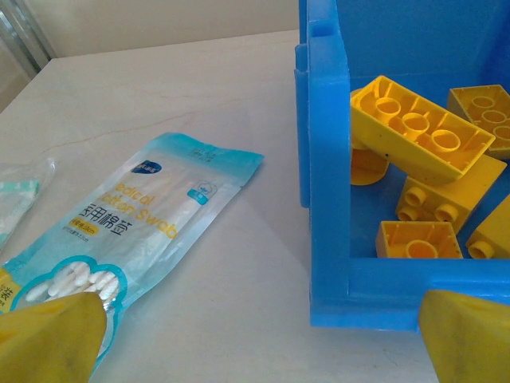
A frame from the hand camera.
Input: What is the full left/right, up/down, forward/back move of the jaws toward the blue tray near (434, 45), in inches? Use a full sentence.
Output: In the end effector's own frame, reaching the blue tray takes a move of 5.3 inches right, 2.7 inches up and 7.6 inches forward.
